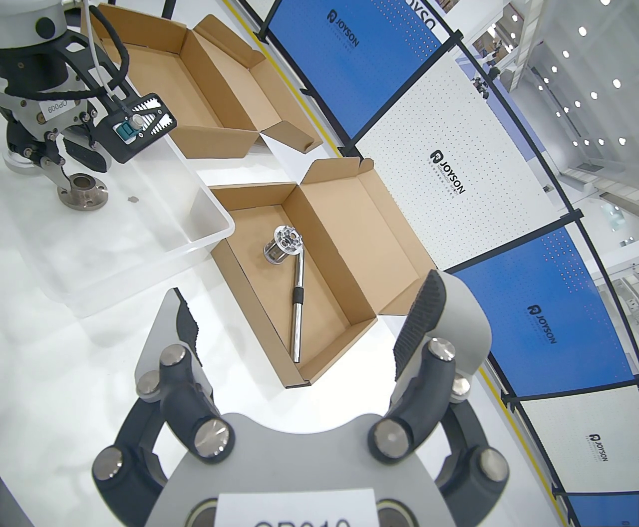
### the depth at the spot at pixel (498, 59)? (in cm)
From the viewpoint of this photo, the spot at pixel (498, 59) is 359.2cm away.

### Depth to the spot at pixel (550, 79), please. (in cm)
The depth of the spot at pixel (550, 79) is 358.5cm.

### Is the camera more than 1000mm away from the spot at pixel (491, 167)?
Yes

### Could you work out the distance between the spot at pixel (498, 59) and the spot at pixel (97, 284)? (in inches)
The distance of the spot at pixel (498, 59) from the spot at pixel (97, 284) is about 227.9in.

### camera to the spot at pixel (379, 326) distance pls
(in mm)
The spot at pixel (379, 326) lies at roughly 535mm from the camera.

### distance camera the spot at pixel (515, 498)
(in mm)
Relative to the camera, the spot at pixel (515, 498) sits at a depth of 1476mm.

